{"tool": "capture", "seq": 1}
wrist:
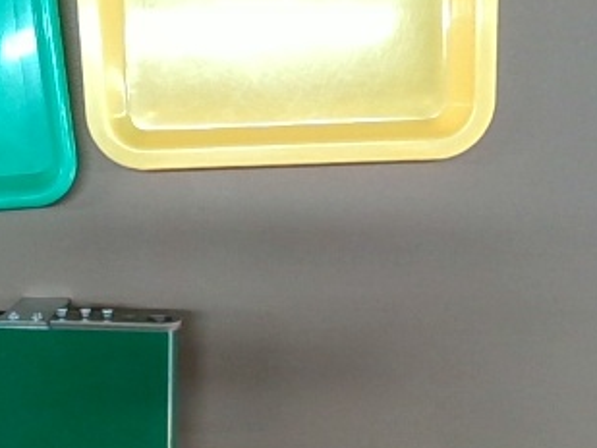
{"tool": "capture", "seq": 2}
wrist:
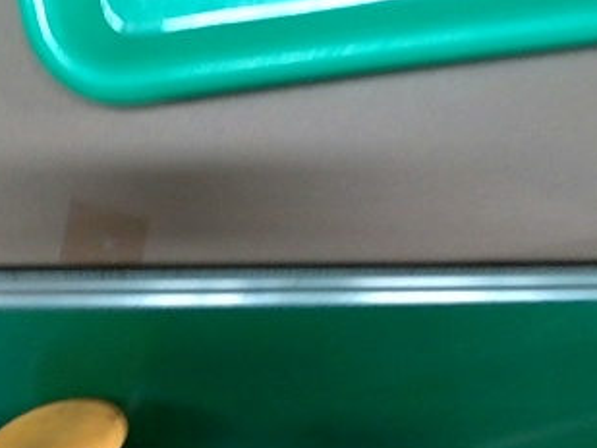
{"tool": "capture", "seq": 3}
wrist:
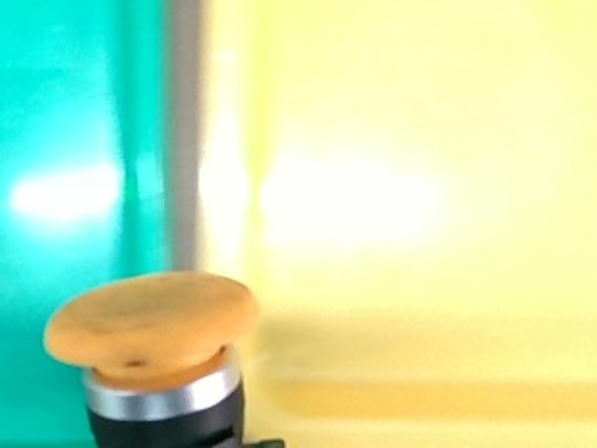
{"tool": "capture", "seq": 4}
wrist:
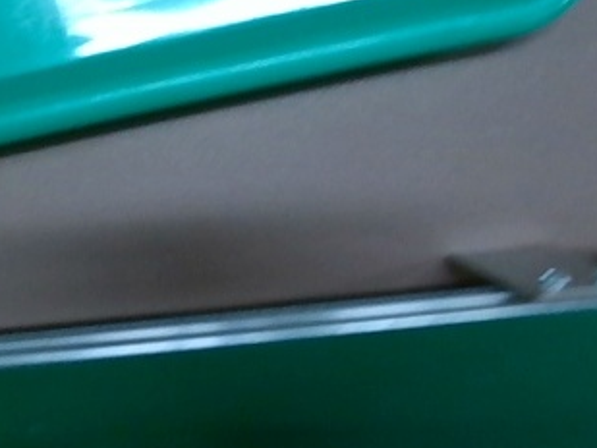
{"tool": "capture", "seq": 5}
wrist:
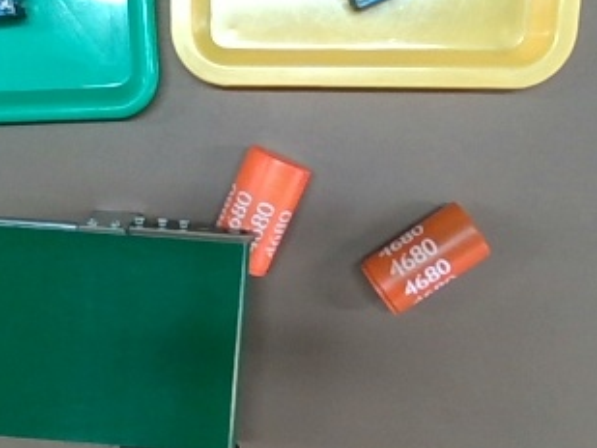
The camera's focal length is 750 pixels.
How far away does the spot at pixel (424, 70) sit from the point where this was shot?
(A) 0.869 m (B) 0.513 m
(B) 0.513 m
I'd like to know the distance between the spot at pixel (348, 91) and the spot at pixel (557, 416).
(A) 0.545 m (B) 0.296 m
(B) 0.296 m
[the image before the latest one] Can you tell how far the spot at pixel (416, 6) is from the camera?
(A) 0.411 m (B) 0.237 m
(B) 0.237 m
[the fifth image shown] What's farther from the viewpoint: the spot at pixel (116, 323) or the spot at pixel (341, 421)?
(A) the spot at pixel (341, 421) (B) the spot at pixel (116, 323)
(A) the spot at pixel (341, 421)
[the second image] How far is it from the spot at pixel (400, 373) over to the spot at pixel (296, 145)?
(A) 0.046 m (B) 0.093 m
(B) 0.093 m
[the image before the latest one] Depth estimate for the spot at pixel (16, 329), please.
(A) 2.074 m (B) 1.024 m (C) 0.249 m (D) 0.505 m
(C) 0.249 m
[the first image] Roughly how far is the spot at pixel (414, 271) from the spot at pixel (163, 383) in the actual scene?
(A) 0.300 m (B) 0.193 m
(B) 0.193 m
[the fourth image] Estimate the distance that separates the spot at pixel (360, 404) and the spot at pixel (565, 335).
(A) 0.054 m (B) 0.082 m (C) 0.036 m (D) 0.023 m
(A) 0.054 m
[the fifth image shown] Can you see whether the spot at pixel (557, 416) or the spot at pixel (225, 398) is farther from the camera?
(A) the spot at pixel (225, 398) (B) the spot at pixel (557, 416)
(B) the spot at pixel (557, 416)
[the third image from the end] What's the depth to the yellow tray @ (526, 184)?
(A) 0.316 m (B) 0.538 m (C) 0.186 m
(A) 0.316 m
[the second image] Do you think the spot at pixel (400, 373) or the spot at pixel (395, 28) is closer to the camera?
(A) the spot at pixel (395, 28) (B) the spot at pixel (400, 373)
(B) the spot at pixel (400, 373)
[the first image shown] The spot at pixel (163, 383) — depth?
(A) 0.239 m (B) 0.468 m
(B) 0.468 m
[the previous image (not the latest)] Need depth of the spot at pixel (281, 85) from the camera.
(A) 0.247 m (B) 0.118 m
(A) 0.247 m
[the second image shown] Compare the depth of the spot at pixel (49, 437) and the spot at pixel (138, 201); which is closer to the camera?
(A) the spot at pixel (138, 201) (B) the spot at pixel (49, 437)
(B) the spot at pixel (49, 437)
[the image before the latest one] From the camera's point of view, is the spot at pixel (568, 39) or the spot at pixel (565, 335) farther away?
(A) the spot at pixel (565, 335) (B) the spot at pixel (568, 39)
(B) the spot at pixel (568, 39)
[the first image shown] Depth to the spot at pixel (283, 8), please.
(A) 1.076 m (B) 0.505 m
(B) 0.505 m
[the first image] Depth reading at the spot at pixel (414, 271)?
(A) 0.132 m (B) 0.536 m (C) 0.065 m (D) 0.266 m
(B) 0.536 m
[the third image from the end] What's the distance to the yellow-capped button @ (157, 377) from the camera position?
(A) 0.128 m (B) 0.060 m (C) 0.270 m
(A) 0.128 m
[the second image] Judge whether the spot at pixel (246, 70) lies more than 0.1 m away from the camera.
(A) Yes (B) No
(A) Yes
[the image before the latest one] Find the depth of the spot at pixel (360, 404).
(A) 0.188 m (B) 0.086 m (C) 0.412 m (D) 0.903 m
(A) 0.188 m
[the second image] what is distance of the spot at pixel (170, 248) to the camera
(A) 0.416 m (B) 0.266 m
(B) 0.266 m
